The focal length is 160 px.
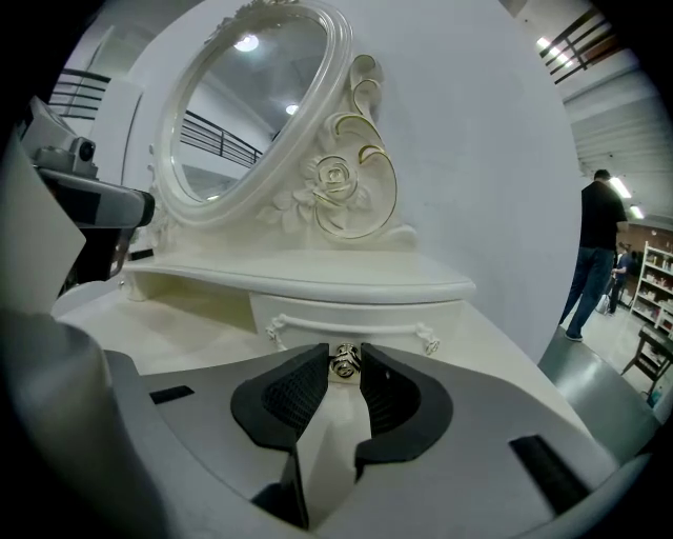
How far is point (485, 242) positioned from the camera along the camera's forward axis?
20.1cm

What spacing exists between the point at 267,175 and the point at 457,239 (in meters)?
0.296

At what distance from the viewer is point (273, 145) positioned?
186 millimetres

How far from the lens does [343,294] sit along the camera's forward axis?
103 mm

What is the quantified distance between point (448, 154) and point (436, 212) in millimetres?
91

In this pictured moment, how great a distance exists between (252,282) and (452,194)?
269mm

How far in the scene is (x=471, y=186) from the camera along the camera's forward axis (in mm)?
183

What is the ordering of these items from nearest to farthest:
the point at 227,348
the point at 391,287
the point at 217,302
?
the point at 391,287
the point at 227,348
the point at 217,302

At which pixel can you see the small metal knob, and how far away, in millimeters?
[343, 365], 99 millimeters

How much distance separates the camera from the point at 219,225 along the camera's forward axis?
0.772 ft

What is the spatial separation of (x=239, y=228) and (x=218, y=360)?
201 mm

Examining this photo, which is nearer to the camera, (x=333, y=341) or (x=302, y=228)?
(x=333, y=341)

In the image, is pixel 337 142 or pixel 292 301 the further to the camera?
pixel 337 142

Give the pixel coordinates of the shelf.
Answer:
[315,279]

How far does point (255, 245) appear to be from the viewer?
0.807 ft

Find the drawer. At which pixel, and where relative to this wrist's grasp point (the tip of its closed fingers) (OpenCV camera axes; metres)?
[315, 317], offset (-0.011, -0.019, 0.002)

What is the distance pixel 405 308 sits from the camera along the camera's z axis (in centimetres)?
10.5

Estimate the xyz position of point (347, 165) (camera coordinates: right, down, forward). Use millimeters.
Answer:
(8, -132, 184)

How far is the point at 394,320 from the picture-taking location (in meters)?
0.106

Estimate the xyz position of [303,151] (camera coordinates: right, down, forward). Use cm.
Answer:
(-5.3, -16.3, 18.8)
